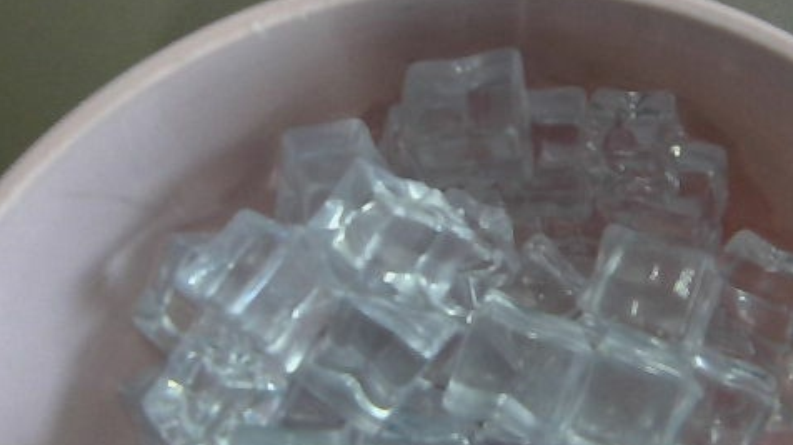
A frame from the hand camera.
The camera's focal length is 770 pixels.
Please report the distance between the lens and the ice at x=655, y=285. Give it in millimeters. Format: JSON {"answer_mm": 170}
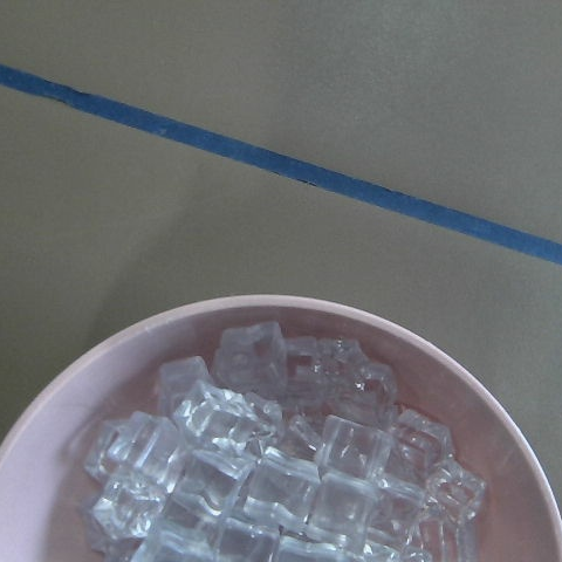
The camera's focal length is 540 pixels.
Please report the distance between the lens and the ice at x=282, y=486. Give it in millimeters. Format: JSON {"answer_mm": 216}
